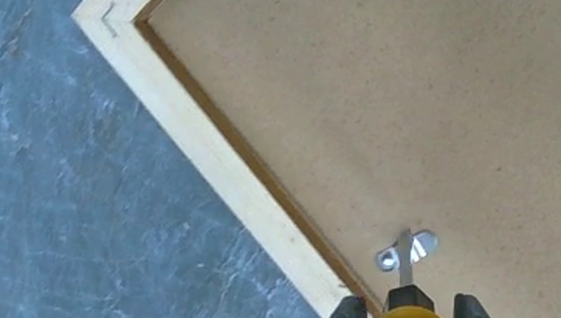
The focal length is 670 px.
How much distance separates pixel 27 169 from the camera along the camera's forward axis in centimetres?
27.6

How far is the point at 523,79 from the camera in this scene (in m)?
0.186

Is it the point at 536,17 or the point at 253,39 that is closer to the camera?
the point at 536,17

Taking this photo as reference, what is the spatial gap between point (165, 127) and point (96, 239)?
71 mm

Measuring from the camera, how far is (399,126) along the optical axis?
0.205 m

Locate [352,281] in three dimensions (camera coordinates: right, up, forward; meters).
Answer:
(0.024, -0.041, 0.222)

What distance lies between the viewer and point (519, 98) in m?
0.188

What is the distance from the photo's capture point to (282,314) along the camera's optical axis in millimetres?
250

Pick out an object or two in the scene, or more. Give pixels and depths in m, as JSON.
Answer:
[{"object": "small metal clip", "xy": [425, 242], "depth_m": 0.210}]

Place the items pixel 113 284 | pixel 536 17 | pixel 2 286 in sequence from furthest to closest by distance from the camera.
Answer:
pixel 2 286, pixel 113 284, pixel 536 17

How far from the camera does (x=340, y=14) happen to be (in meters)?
0.204

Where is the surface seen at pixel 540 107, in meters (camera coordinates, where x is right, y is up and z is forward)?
(0.075, 0.015, 0.186)

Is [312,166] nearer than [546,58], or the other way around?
[546,58]

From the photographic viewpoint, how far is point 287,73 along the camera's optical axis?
0.705ft

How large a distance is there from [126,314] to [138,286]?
15 mm

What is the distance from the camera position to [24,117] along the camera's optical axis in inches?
10.61

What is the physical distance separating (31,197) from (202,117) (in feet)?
0.310

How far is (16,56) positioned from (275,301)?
12.5 centimetres
